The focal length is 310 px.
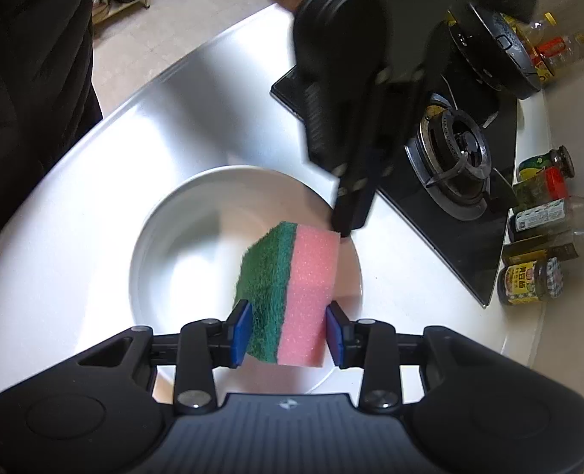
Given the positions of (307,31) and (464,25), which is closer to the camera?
(307,31)

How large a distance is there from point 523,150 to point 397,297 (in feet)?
1.79

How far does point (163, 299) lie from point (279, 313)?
125 millimetres

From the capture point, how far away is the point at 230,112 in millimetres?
290

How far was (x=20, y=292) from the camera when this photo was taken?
0.18 meters

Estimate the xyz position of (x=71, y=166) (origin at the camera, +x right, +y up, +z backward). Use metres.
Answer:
(-0.186, 0.058, -0.218)

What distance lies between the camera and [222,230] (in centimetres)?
24.4

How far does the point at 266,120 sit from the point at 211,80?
0.232 feet

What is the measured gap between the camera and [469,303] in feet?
1.27

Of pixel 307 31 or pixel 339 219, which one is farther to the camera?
pixel 339 219

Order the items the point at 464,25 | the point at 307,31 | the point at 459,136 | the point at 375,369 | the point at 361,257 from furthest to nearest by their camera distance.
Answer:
the point at 464,25 > the point at 459,136 > the point at 361,257 > the point at 307,31 > the point at 375,369

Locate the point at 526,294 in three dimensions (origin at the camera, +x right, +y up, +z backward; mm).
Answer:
(349, -87, -377)

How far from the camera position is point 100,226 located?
0.731 feet

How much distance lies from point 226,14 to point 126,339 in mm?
1728

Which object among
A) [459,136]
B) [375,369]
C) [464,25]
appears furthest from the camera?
[464,25]

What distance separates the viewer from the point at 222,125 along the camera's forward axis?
284 millimetres

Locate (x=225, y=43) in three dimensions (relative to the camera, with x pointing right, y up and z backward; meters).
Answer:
(-0.073, 0.215, -0.303)

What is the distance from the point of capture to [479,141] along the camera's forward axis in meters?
0.40

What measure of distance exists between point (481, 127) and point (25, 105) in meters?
0.66

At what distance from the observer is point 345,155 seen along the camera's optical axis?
0.469ft

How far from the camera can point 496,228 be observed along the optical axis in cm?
44.1

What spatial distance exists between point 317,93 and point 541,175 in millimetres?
552

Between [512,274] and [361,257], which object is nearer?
[361,257]
